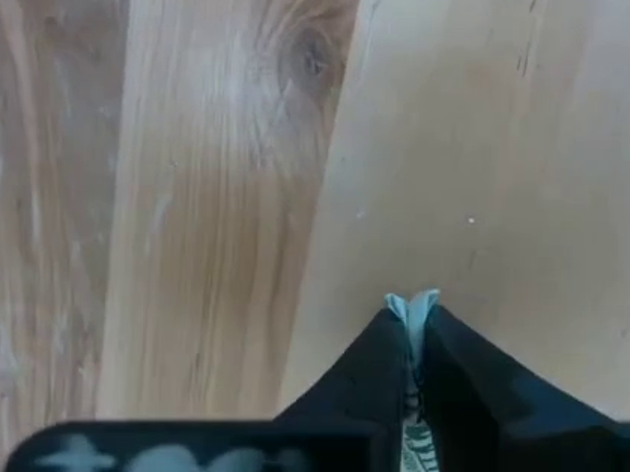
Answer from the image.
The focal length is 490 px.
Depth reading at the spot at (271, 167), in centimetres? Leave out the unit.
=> 10.1
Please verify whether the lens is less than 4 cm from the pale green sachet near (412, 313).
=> No.
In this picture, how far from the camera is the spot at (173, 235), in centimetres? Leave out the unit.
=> 10.8
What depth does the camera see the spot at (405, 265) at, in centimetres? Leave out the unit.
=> 10.2
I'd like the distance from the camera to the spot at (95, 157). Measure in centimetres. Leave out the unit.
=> 10.6
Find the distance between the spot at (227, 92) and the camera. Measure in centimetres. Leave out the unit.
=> 9.8
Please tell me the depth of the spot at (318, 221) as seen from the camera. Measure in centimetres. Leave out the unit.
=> 10.2
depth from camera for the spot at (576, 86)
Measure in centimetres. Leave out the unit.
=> 8.7
